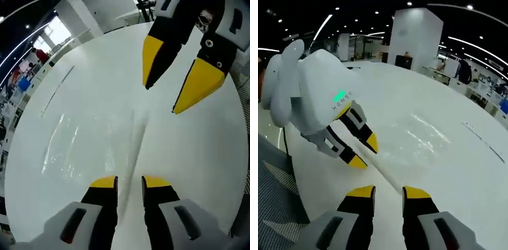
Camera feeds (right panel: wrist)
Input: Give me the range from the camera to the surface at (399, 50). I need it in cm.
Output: Around 230.1 centimetres.
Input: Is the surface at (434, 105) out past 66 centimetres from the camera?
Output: no
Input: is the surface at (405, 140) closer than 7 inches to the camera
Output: no
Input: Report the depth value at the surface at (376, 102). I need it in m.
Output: Looks like 0.414 metres.
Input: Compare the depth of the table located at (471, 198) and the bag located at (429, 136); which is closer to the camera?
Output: It's the table.
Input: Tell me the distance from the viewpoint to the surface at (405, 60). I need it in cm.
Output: About 229.7 centimetres from the camera.
